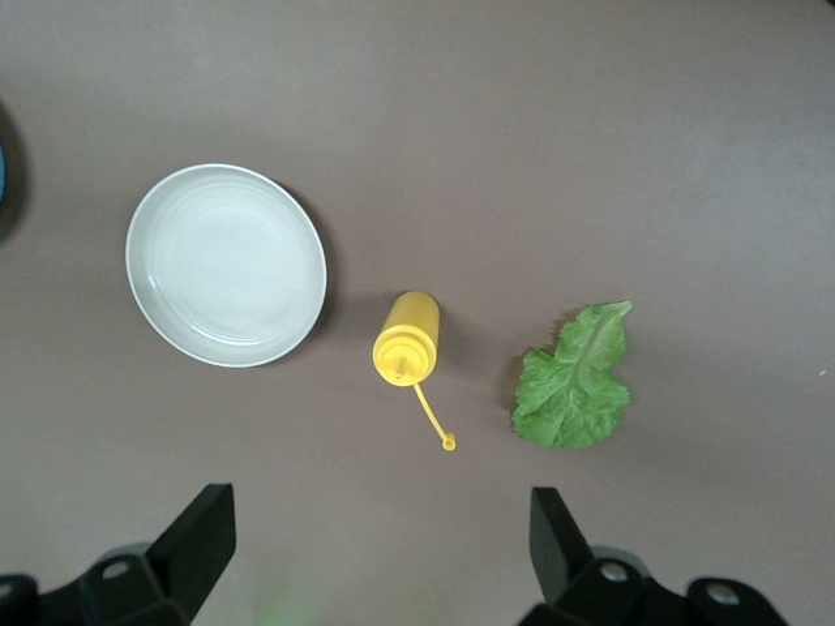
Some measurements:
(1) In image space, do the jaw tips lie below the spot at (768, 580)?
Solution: No.
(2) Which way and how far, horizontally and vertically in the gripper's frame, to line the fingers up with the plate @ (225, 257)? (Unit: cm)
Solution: left by 18.1; up by 7.7
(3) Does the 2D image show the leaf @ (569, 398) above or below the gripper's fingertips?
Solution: Above.
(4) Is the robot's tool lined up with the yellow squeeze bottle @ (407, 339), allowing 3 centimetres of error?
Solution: Yes.
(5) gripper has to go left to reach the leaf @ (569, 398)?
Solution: No.
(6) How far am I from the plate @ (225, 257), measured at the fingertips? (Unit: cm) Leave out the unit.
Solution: 40.4
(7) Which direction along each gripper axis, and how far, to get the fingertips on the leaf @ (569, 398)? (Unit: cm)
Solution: right by 16.2; down by 6.2; forward by 33.1
